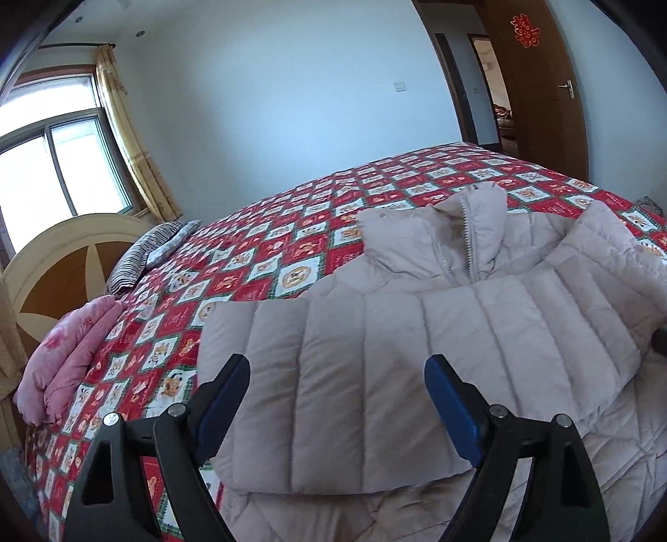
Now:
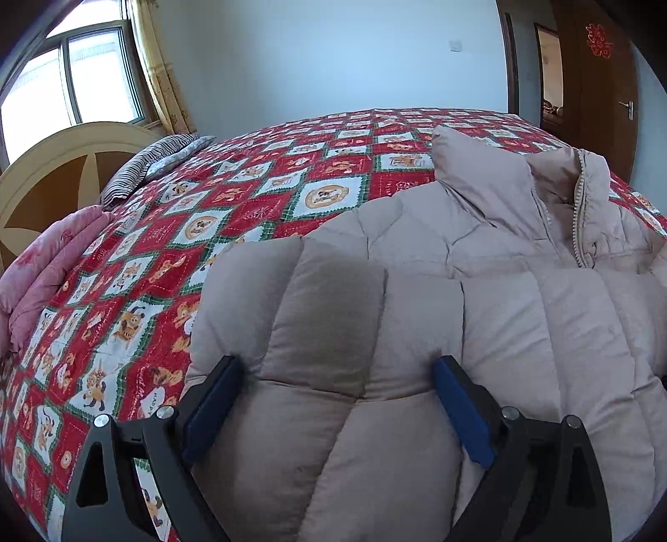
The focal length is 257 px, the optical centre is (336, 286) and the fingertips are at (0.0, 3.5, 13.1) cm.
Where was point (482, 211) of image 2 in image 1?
[391, 268]
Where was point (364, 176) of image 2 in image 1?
[321, 254]
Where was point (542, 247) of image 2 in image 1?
[437, 281]
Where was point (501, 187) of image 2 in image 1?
[400, 249]
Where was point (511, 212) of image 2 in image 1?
[411, 263]
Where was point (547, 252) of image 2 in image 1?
[442, 284]
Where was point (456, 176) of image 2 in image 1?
[371, 248]
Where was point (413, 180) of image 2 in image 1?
[356, 251]
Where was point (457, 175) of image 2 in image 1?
[371, 247]
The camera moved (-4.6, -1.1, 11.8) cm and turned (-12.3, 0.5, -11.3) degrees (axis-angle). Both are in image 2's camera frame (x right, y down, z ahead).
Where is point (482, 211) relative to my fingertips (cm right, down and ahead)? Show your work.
Same point in image 1: (391, 268)
Lens distortion: too large to triangulate
Depth by eye ~ 17.9 cm
Right of the camera ~ 11.9 cm
Down from the camera ~ -6.2 cm
Offset = (right, down, depth) - fingertips = (11.9, -6.2, 17.9) - (0.0, 3.5, 13.1) = (11.9, -9.7, 4.8) cm
If I closed now, would that point be between the fingertips? no
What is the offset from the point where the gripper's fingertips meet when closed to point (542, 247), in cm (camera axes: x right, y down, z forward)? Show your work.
Same point in image 1: (437, 281)
Lens distortion: too large to triangulate
Depth by eye ~ 15.0 cm
Right of the camera ~ 16.1 cm
Down from the camera ~ -3.0 cm
Offset = (right, down, depth) - fingertips = (16.1, -3.0, 15.0) - (0.0, 3.5, 13.1) = (16.1, -6.5, 1.9) cm
If I closed now, would that point be between the fingertips? no
